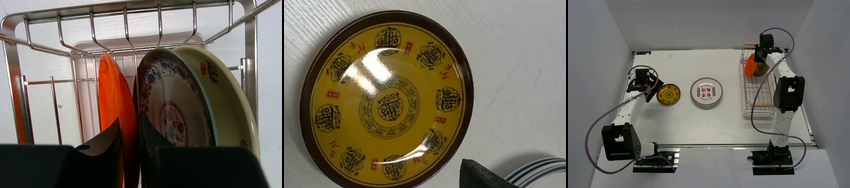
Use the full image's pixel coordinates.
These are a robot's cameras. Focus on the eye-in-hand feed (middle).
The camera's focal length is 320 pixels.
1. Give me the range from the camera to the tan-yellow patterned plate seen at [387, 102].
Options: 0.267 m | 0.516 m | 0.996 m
0.267 m
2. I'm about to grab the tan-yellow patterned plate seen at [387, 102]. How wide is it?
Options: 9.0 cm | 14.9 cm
14.9 cm
